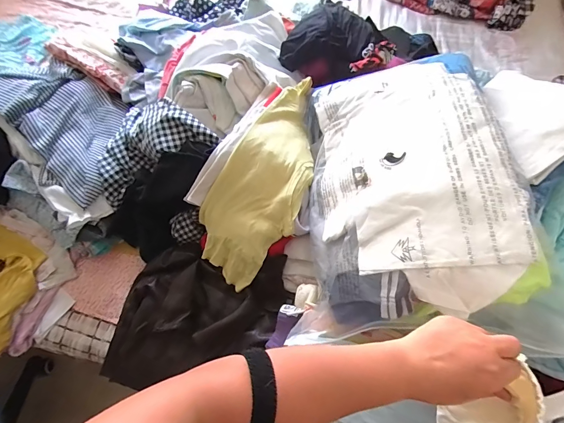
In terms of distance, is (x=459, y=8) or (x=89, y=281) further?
(x=459, y=8)

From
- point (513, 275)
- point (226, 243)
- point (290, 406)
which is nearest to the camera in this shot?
point (290, 406)

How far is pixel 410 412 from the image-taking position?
20.85 inches

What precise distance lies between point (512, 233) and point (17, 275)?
0.971 m

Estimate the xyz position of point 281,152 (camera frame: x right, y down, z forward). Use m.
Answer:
(-0.001, -0.126, 0.711)

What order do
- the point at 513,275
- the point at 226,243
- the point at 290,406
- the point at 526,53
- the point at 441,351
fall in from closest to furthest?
the point at 290,406 → the point at 441,351 → the point at 513,275 → the point at 226,243 → the point at 526,53

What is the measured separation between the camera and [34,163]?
2.598 ft

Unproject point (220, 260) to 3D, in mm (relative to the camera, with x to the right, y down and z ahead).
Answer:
(-135, 108, 734)

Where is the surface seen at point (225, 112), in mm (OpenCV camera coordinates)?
(-132, -230, 777)

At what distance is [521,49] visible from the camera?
109.8cm

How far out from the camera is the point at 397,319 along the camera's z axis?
50.2 centimetres

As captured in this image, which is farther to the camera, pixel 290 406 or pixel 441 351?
pixel 441 351

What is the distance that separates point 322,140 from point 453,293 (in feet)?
1.355

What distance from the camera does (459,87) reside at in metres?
0.600

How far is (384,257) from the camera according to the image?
1.683 feet

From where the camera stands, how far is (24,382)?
1.081m

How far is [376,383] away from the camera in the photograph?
300 millimetres

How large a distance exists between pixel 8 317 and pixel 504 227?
0.977m

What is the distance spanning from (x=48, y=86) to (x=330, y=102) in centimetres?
70.1

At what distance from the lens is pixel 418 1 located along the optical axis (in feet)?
3.920

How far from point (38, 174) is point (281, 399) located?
82.3cm

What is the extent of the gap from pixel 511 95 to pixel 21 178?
1082 millimetres

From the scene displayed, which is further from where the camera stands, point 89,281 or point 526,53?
point 526,53
